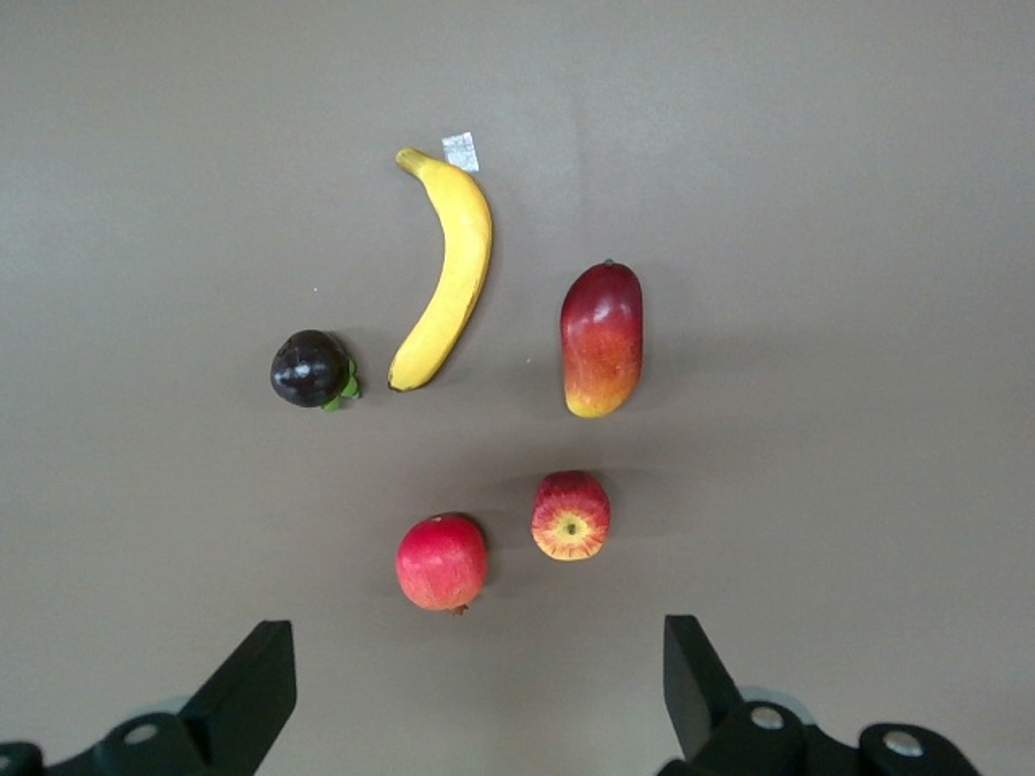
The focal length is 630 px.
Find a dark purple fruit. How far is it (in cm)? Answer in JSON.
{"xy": [314, 371], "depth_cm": 48.9}
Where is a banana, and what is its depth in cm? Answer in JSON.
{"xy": [455, 194], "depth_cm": 46.8}
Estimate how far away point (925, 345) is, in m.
0.498
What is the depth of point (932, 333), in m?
0.495
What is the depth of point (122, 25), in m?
0.481
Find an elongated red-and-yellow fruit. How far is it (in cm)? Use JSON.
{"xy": [602, 311], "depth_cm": 45.6}
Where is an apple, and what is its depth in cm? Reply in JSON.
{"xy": [573, 508], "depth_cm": 49.1}
